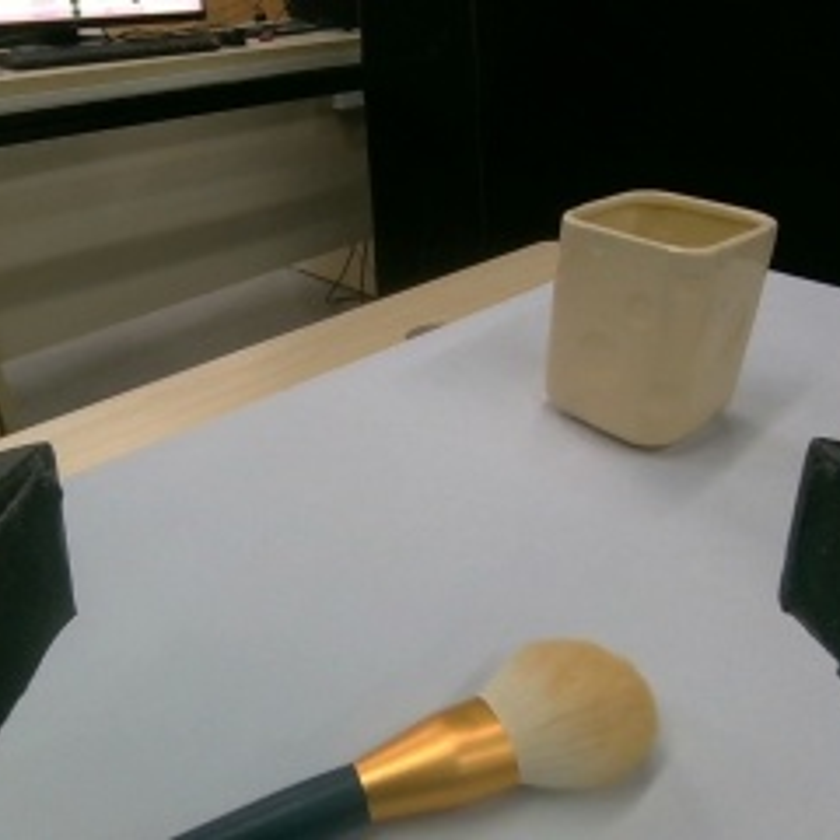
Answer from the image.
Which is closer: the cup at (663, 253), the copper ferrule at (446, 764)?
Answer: The copper ferrule
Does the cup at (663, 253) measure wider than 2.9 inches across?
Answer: Yes
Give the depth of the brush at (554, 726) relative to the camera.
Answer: 8.8 inches
